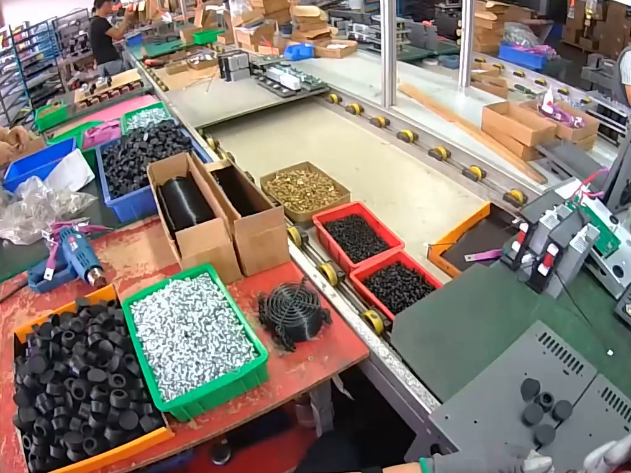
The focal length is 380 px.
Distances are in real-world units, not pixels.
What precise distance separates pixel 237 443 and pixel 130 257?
0.525 meters

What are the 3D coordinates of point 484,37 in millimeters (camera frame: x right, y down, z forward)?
(1026, -1178, 1896)

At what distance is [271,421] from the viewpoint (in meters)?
0.862

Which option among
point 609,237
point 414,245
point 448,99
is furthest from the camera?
point 448,99

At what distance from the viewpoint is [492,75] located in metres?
1.731

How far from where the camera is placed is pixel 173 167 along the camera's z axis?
0.857 meters

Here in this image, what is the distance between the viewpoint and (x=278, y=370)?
567mm

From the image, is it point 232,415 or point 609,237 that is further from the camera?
point 609,237

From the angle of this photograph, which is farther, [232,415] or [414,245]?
[414,245]

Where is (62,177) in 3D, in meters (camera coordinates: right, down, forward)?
(-0.798, -0.174, 1.000)

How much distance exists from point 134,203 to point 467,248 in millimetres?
796

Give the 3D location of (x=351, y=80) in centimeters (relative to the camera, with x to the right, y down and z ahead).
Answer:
(15.7, -66.3, 152.5)

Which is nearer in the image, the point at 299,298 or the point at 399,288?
the point at 299,298

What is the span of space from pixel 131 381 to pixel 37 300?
39.9cm

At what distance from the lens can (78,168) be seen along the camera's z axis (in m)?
1.002

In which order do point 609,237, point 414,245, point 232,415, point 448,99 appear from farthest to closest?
point 448,99
point 414,245
point 609,237
point 232,415

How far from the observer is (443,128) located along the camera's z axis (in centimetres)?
114.4

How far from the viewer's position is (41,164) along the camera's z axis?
1.016 metres

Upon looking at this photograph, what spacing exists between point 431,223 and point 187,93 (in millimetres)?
1249

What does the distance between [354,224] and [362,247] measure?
7.2 cm

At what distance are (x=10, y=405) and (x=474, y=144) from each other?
4.358ft

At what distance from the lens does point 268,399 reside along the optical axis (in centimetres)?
53.1

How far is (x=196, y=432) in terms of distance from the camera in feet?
1.614
